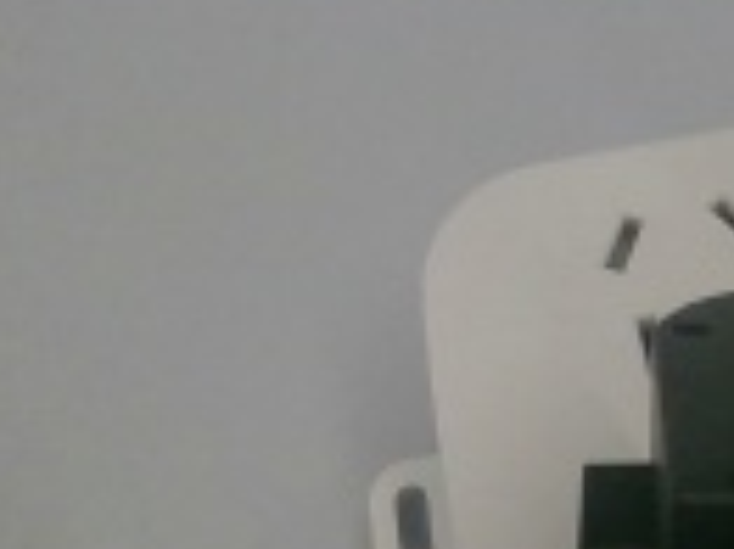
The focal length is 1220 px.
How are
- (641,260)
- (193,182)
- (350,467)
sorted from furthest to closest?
(193,182) > (350,467) > (641,260)

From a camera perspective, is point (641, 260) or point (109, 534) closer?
point (641, 260)

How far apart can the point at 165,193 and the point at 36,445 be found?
0.044 m

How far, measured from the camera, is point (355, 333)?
0.581ft

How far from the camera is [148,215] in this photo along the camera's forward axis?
197 mm

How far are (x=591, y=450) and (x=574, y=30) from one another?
0.097 meters

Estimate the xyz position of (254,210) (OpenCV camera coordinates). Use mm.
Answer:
(-16, -10, 193)

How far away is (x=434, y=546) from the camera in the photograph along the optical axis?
5.81 inches

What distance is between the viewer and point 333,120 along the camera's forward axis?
200 mm

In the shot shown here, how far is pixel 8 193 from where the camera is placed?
0.671 ft

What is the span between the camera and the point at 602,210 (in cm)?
14.2

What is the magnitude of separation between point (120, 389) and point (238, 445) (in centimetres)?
2.0

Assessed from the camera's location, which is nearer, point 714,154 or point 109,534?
point 714,154

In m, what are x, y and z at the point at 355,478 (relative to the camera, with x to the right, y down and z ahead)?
(-0.001, 0.027, 0.164)

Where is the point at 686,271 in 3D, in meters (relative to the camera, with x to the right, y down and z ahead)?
(0.036, 0.000, 0.135)

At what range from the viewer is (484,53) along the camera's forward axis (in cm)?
20.2

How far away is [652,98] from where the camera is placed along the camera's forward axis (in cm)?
19.0

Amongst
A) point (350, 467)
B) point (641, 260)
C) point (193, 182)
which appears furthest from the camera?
point (193, 182)

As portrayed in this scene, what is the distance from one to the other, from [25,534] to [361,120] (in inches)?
3.09

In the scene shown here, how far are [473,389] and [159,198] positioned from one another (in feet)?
0.268

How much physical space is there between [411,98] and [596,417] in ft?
0.283

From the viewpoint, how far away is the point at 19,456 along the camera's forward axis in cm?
17.7
